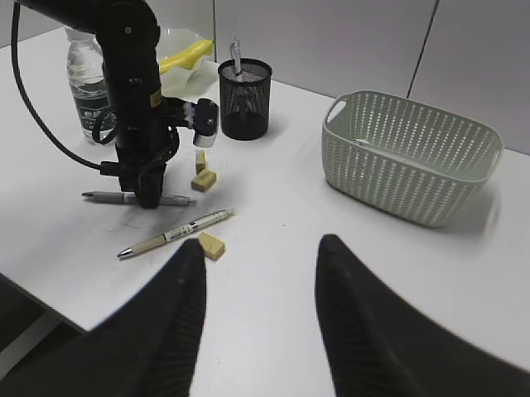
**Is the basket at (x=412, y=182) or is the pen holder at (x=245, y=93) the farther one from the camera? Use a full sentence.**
Ranking the basket at (x=412, y=182) and the pen holder at (x=245, y=93) by depth, the farther comes out as the pen holder.

